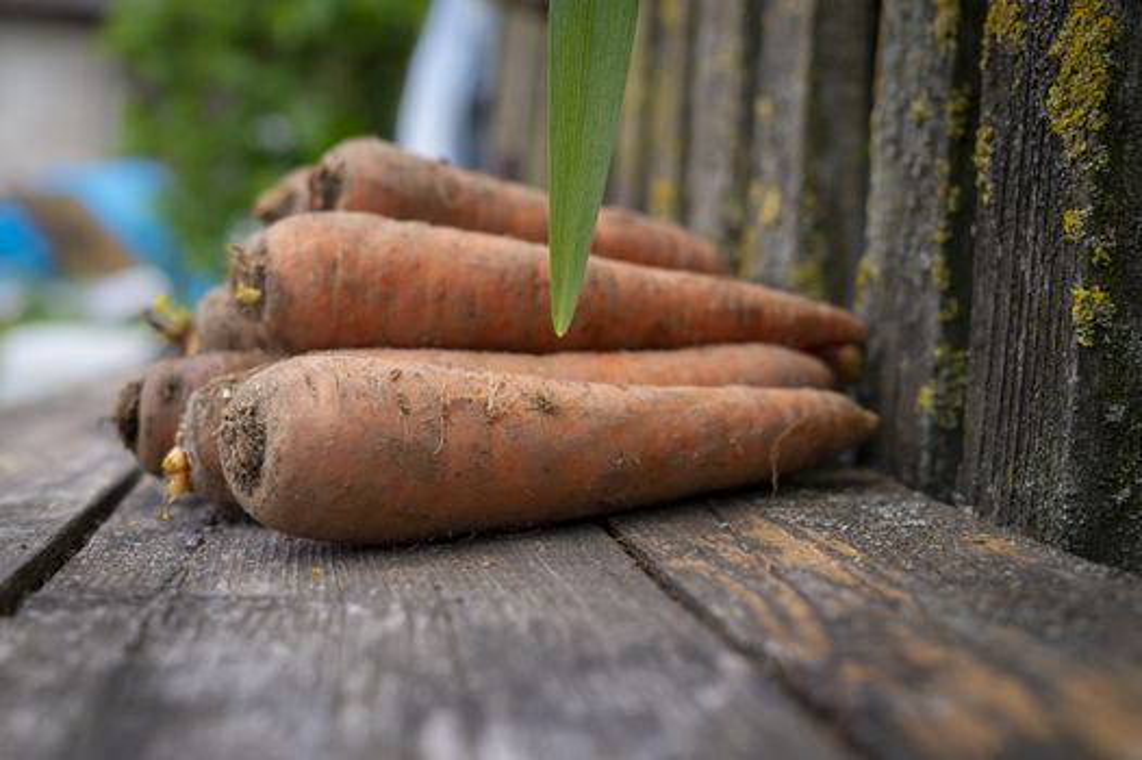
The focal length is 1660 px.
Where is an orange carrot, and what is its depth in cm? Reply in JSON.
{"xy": [522, 363], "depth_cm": 44.0}
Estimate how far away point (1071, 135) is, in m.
0.37
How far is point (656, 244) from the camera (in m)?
0.51
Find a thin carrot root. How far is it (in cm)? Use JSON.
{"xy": [500, 459], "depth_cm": 39.8}
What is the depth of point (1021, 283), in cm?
39.2
